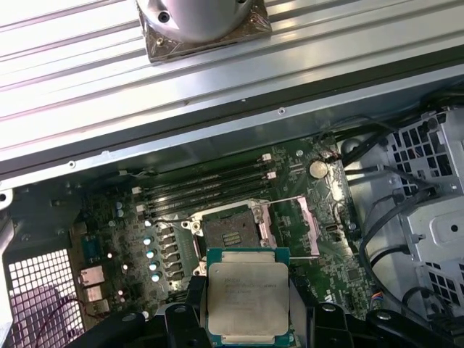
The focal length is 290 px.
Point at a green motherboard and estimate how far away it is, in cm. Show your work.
Position in the image: (154, 222)
Edge pixels: (101, 268), (358, 223)
Apparent span = √((358 - 101)² + (268 - 223)²) = 261 px
Physical span ≈ 28.5 cm
Depth = focal length · physical span / apparent span = 290 · 28.5 / 261 = 31.7 cm
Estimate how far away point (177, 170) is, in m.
0.330
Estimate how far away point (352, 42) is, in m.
0.350
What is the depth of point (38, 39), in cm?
35.7
